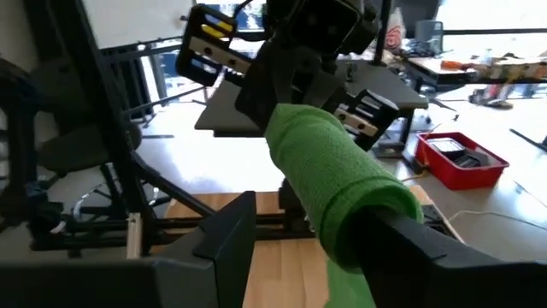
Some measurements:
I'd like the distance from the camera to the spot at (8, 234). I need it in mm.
1710
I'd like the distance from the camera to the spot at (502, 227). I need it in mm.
1752
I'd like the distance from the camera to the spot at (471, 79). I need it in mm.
1918
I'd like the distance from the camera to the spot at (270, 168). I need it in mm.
2326
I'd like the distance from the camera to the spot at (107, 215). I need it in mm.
1718
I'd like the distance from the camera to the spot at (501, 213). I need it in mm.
1857
